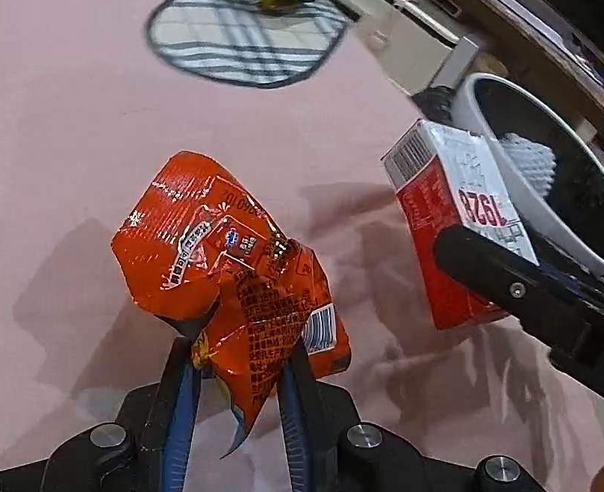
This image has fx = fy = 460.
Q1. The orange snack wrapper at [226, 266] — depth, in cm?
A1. around 11.4 centimeters

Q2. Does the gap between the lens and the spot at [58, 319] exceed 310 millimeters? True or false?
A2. false

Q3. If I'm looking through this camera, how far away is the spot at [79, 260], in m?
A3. around 0.149 meters

